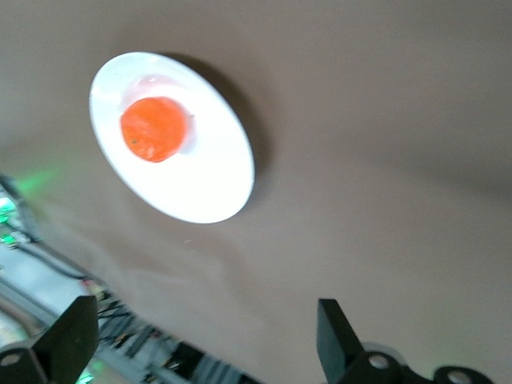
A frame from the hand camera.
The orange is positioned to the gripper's left.
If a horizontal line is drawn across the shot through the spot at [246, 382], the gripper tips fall above it.
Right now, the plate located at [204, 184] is 31 cm from the gripper tips.
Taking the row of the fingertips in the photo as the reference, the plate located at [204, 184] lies above it.
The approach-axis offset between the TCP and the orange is 24 cm.
